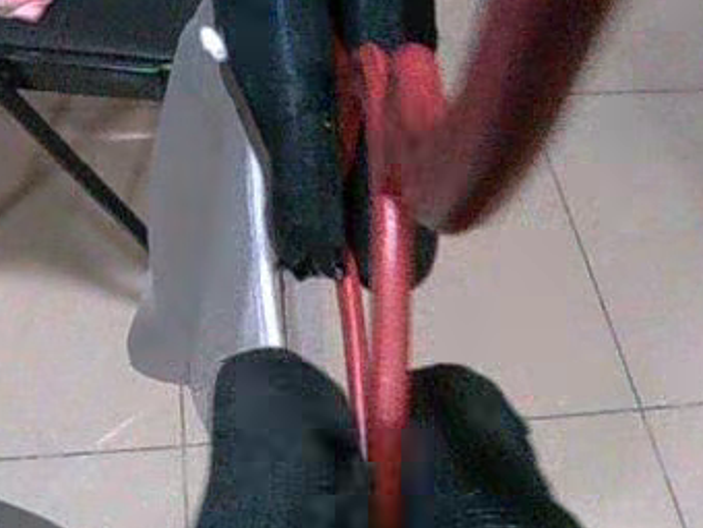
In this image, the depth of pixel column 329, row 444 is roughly 3 inches.
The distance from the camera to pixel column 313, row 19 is 5 inches.
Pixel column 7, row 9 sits 30 inches from the camera.
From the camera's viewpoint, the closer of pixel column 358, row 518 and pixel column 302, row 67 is pixel column 358, row 518.
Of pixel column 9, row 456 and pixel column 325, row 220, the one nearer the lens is pixel column 325, row 220.
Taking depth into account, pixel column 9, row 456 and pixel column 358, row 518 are 38 inches apart.
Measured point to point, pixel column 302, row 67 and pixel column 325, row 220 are 1 inch apart.
